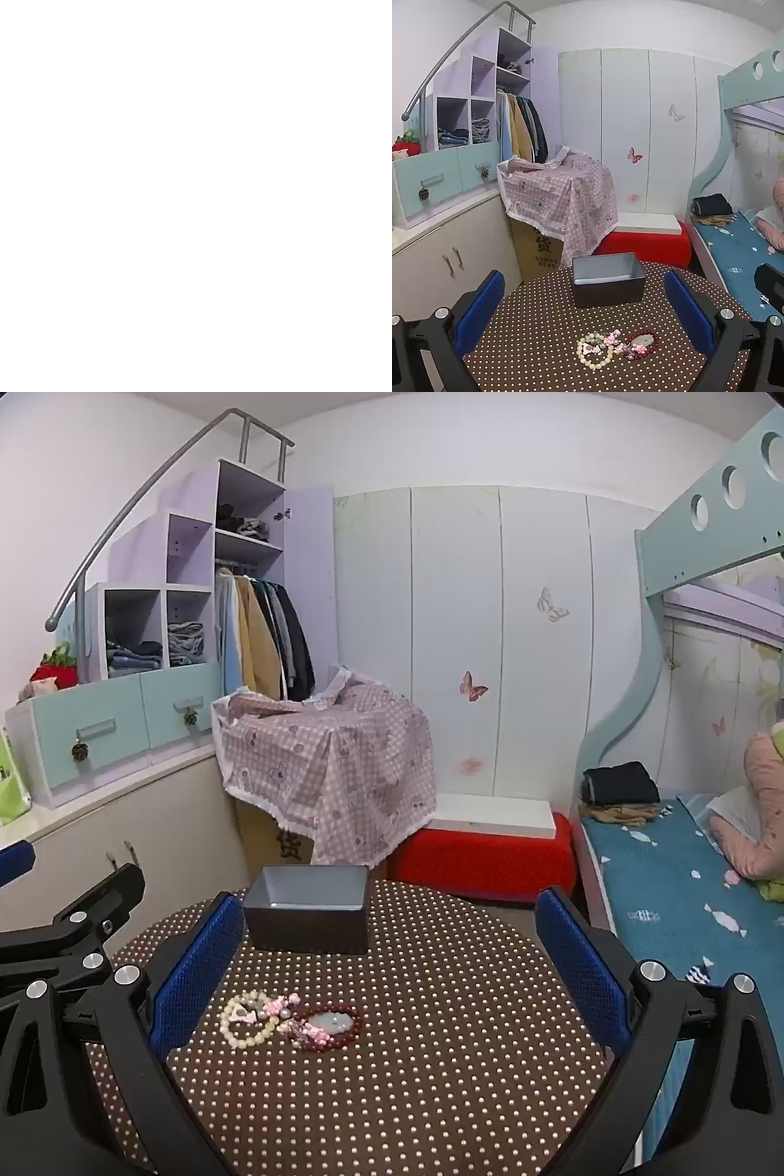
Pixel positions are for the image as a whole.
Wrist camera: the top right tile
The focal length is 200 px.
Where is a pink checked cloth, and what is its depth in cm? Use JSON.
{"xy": [559, 197], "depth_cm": 97.6}
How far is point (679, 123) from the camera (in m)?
1.360
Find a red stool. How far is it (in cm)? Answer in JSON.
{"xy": [643, 248], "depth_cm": 145.4}
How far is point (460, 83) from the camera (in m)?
0.792
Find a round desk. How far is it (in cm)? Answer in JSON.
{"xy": [553, 380], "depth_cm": 22.5}
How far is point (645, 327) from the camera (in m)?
0.320
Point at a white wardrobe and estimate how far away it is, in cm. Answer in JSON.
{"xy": [627, 129], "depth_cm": 148.2}
